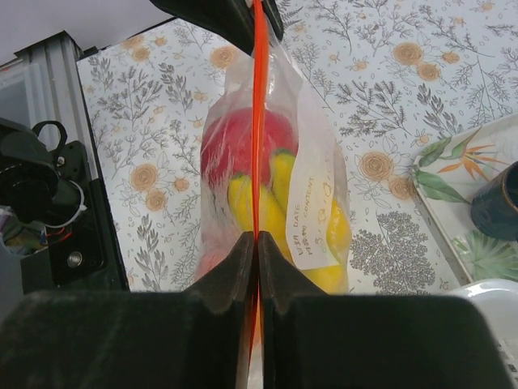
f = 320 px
So if I just push forward from here, do I pass within 1.3 centimetres of the bag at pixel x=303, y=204? (Y/N) Answer: N
Tell me the sideways distance I'd have to cover to line up with the dark blue cup. [centimeters] Number only. Use signs: + is right. Answer: 22.0
How far ahead, along the approach direction, is the dark blue cup from the gripper fingers (centimeters)? Number only. Answer: 10.4
